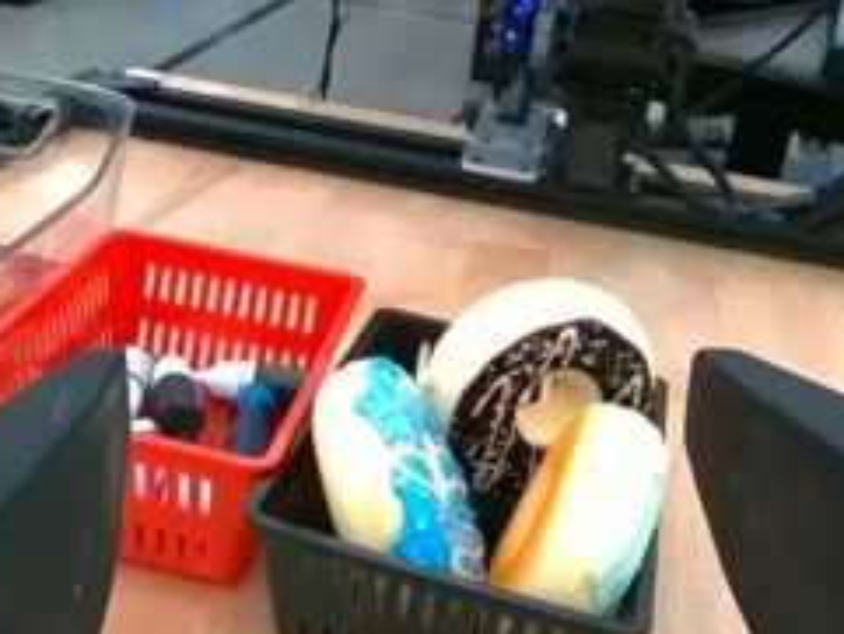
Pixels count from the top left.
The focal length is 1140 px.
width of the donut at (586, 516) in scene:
37 mm
